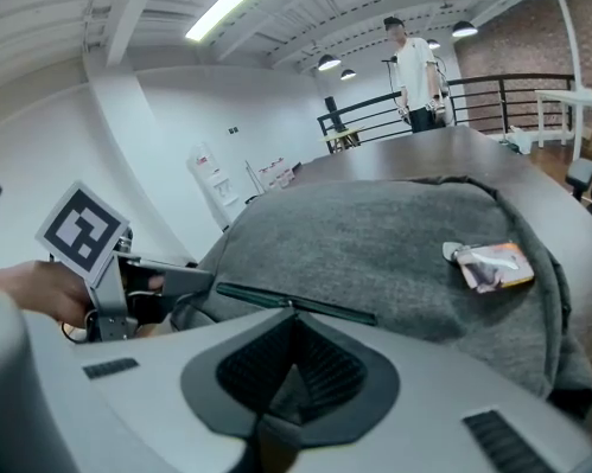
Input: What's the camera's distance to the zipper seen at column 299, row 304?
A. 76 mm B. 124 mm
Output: B.
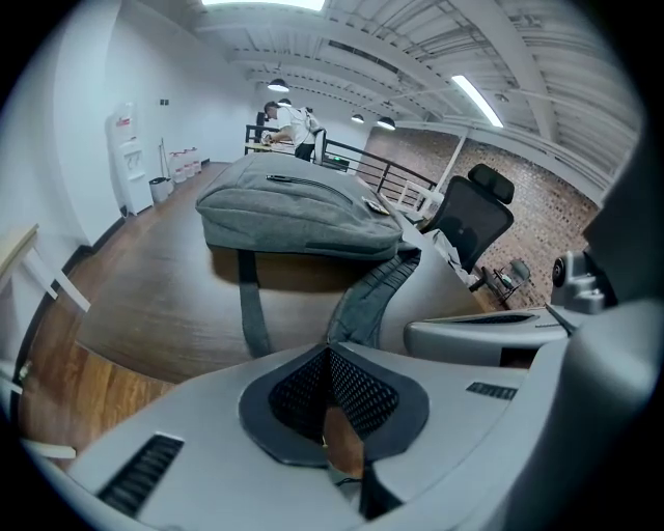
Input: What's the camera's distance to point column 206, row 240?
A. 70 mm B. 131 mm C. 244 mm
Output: C.
